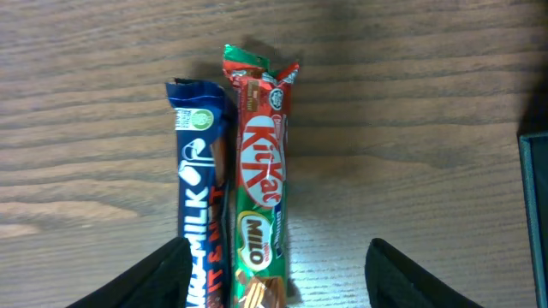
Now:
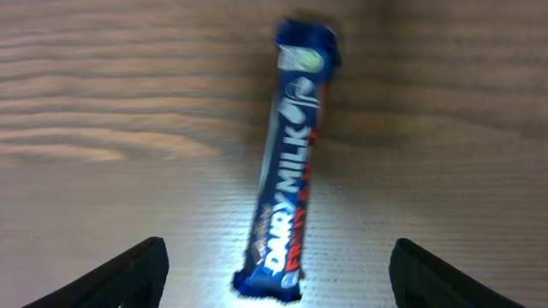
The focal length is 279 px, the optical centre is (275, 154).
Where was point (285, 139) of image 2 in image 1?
[186, 202]
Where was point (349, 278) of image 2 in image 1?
out of view
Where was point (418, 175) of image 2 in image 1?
[339, 216]
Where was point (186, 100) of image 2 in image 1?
[97, 164]
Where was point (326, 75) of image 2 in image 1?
[221, 132]
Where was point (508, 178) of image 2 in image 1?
[425, 208]
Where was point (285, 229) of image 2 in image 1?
[200, 295]
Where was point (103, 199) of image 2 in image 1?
[16, 279]
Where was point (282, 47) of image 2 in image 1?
[174, 108]
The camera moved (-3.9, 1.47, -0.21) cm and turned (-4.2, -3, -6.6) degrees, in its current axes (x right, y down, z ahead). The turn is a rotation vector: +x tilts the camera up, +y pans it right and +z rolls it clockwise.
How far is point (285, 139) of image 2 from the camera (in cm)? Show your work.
Same point in image 1: (186, 202)
Lens distortion: small
Corrected for the turn = (186, 202) rotated by (4.2, 3, 6.6) degrees = (199, 171)
Shift in x = 199 − 285 = -86 px
Pixels from centre = 199 − 275 = -76 px
Depth = (focal length × move right − pixels from centre × move ahead) ÷ shift = (279 × (-3.9) − (-76) × (-0.21)) ÷ (-86) = (-1088.1 − 15.96) ÷ (-86) = -1104.06 ÷ (-86) = 12.8 cm
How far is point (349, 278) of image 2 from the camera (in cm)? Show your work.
Same point in image 1: out of view, so can't triangulate
Depth by eye ≈ 15.8 cm
